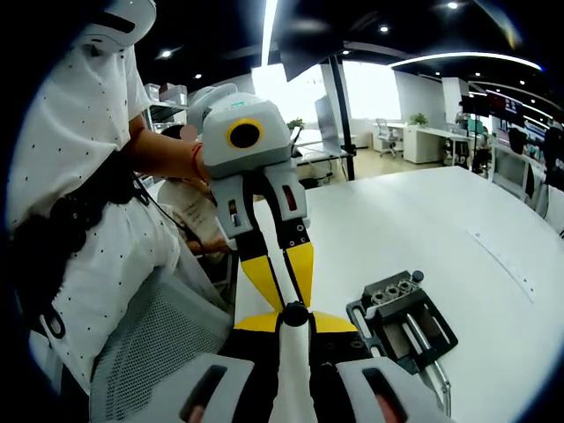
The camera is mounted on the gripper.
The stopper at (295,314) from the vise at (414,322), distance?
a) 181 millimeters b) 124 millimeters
a) 181 millimeters
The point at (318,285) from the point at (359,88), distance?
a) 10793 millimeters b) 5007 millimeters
b) 5007 millimeters
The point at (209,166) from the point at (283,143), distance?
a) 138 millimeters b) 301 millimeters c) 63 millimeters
c) 63 millimeters
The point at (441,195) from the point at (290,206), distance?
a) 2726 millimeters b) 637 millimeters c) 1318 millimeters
b) 637 millimeters
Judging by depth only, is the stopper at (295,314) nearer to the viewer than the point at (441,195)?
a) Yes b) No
a) Yes
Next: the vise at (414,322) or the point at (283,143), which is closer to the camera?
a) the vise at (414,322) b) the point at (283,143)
b) the point at (283,143)
